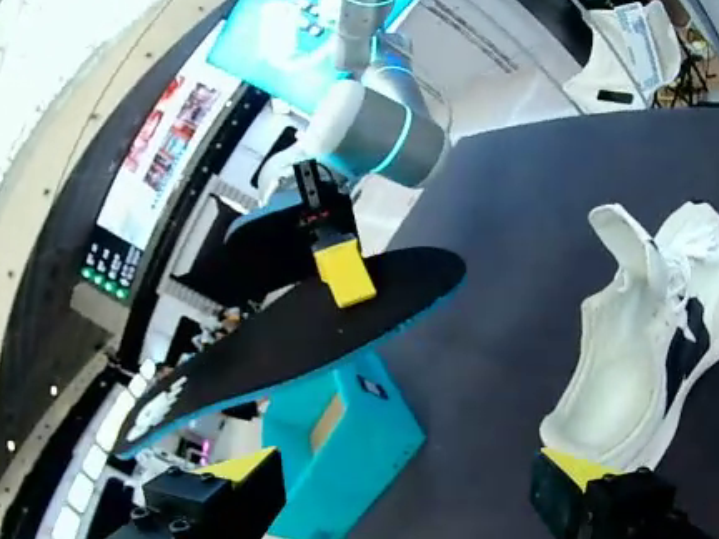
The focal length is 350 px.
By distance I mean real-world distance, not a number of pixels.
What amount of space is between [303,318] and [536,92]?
3235mm

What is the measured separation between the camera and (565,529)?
0.064 m

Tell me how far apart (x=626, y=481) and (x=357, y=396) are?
45.5 cm

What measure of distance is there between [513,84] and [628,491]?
394.8 centimetres

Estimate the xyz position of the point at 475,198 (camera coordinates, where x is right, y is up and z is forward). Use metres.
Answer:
(0.252, 0.163, 0.746)

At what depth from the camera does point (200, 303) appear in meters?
6.992

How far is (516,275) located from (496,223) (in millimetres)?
156

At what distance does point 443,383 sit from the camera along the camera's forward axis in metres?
0.506

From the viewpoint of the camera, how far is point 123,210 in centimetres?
580.5

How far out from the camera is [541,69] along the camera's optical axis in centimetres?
127.3

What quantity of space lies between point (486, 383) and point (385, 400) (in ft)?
0.561

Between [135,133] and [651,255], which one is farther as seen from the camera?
[135,133]

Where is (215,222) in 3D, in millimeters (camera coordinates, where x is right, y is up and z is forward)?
(-2933, 1025, 6728)

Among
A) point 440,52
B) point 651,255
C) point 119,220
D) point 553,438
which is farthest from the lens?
point 119,220

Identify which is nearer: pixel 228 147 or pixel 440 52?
pixel 440 52

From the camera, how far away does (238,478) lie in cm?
7.3

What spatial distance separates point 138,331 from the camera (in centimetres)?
662.9

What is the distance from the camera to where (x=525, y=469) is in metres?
0.301

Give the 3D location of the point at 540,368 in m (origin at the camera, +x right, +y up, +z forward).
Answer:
(0.213, -0.114, 0.366)

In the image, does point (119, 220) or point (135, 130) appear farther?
point (119, 220)

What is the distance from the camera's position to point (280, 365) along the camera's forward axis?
164 millimetres

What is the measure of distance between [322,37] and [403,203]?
2.830 metres

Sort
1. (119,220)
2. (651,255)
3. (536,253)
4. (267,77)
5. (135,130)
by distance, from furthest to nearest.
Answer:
(119,220)
(135,130)
(267,77)
(536,253)
(651,255)
